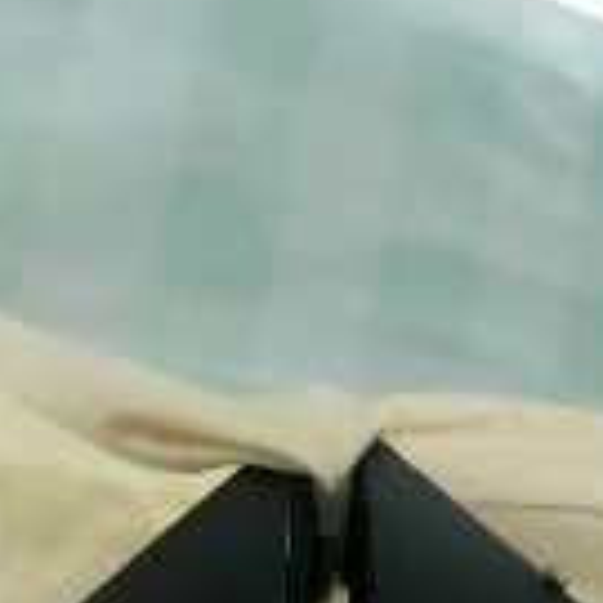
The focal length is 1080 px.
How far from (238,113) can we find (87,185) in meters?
0.057

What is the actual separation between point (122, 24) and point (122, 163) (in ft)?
0.151

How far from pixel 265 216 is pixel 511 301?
0.096 metres

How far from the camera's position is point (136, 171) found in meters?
0.345

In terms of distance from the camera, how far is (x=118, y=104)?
1.134 feet

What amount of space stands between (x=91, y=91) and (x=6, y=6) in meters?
0.036

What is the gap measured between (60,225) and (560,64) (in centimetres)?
19.9

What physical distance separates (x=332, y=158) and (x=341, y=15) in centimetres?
5.2

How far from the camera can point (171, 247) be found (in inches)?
13.62

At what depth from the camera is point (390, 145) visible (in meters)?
0.377

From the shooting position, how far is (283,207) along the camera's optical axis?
1.183 ft

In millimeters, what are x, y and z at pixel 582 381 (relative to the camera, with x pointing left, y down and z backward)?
(-104, 30, -392)

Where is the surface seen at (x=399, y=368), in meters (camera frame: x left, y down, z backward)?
(-0.034, 0.023, -0.368)

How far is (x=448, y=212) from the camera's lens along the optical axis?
0.382 m

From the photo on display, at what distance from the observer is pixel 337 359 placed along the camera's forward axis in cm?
36.0

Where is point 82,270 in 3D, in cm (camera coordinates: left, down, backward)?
(6.8, -1.0, -33.5)

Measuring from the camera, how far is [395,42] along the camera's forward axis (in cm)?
38.3

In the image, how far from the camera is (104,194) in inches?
13.41
